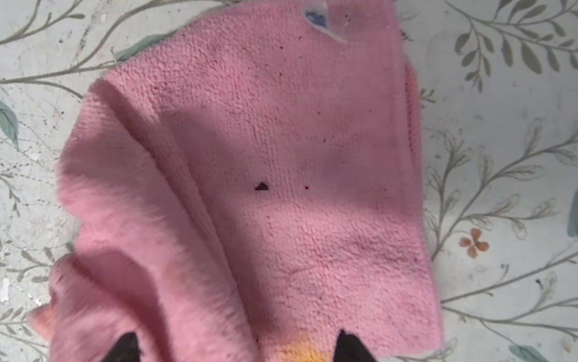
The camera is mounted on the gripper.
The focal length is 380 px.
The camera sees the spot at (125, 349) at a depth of 8.7 centimeters.
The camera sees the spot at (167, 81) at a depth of 15.0 centimeters.
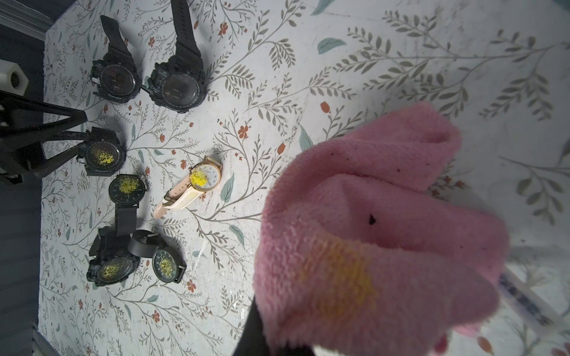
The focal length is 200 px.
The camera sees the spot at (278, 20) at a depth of 19.1 centimeters.
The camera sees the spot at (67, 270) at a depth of 41.7 centimeters.
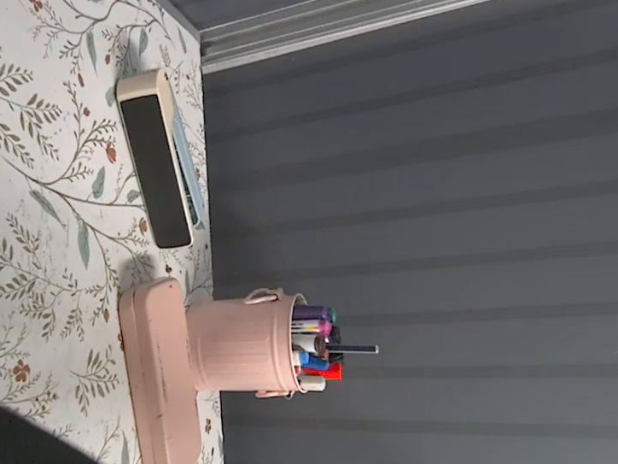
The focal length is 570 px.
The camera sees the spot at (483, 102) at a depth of 69.6 centimeters.
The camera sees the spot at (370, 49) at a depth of 73.0 centimeters.
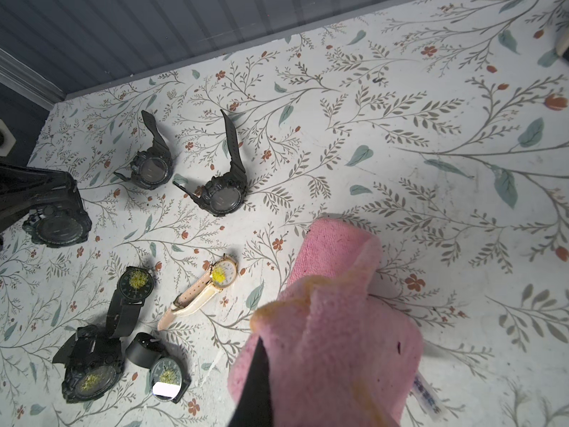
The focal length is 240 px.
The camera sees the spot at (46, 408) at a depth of 31.6 centimeters.
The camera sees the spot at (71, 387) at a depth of 25.4 centimeters.
